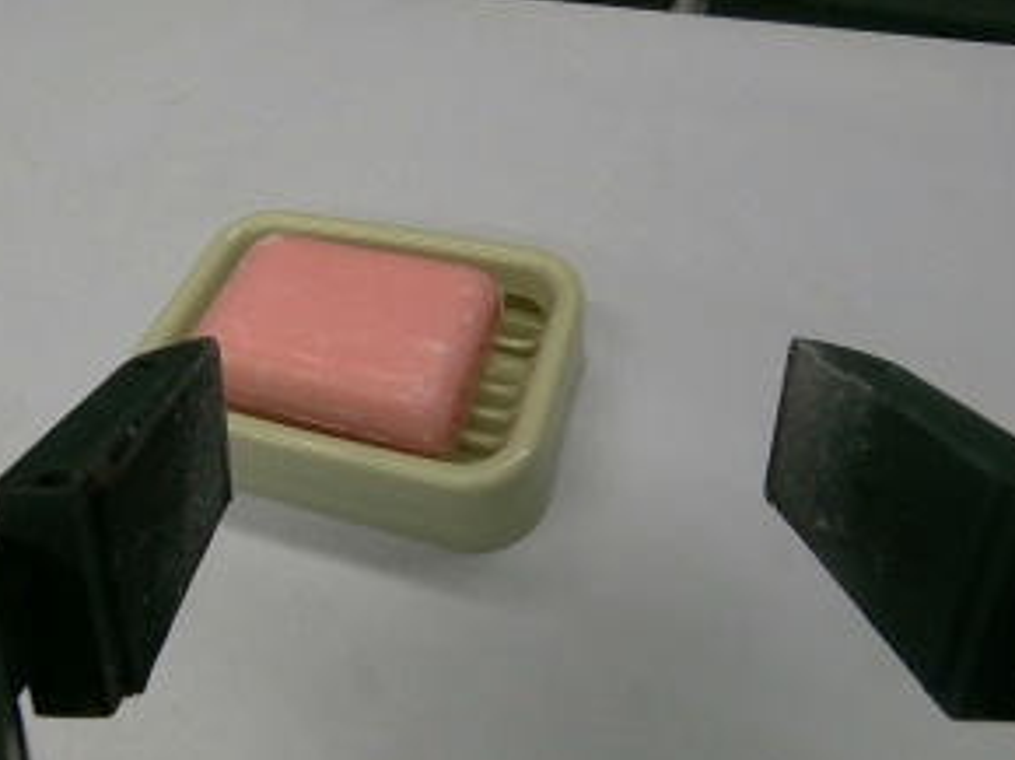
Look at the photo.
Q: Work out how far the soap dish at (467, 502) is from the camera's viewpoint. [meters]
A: 0.188 m
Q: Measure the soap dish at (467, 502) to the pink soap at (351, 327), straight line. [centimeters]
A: 5.5 cm
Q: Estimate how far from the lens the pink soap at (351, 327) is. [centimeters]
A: 20.2 cm
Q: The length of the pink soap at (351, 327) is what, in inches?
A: 3.0 in
